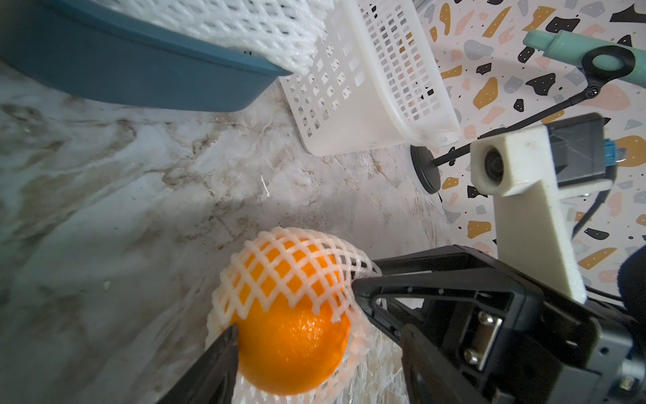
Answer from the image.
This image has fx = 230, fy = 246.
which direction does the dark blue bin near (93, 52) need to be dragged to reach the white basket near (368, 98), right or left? right
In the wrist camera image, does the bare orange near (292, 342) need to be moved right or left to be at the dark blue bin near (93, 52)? left
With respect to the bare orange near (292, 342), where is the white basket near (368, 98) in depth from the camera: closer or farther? farther
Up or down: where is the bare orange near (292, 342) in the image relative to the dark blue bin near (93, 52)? down
